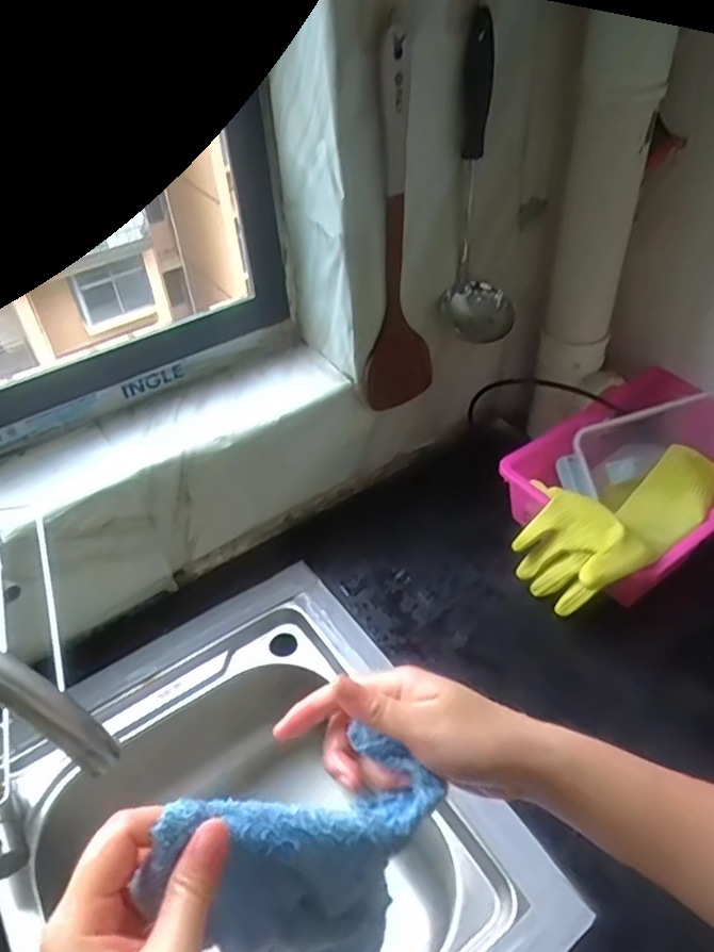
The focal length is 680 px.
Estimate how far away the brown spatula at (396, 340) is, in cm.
65.9
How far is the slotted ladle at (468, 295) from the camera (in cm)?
65.3
